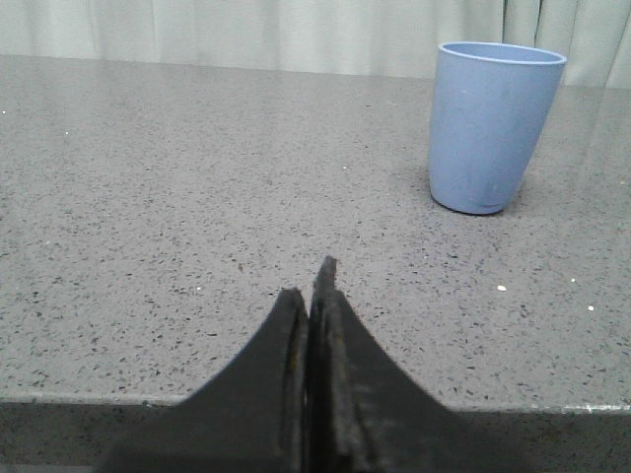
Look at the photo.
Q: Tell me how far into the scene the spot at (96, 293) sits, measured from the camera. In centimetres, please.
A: 23.9
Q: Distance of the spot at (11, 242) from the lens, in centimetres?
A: 27.5
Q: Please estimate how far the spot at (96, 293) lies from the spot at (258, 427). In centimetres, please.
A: 20.4
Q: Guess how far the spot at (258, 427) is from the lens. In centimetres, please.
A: 6.3
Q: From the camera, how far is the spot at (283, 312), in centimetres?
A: 10.6
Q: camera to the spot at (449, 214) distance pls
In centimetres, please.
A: 34.1
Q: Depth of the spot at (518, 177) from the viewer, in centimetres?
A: 33.1
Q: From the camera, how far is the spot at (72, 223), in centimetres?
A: 29.9
